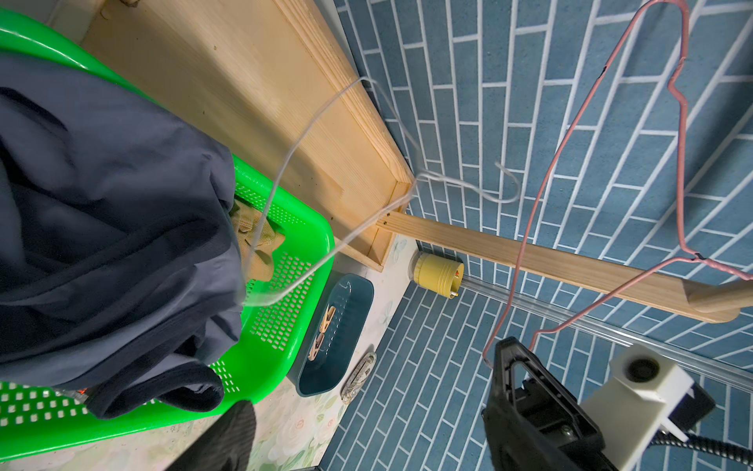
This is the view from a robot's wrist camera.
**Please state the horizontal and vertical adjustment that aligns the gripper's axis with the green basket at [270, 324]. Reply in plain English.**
You'd move 15.1 cm left and 19.0 cm down.

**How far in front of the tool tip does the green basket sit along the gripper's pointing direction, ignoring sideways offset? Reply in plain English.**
The green basket: 25.6 cm.

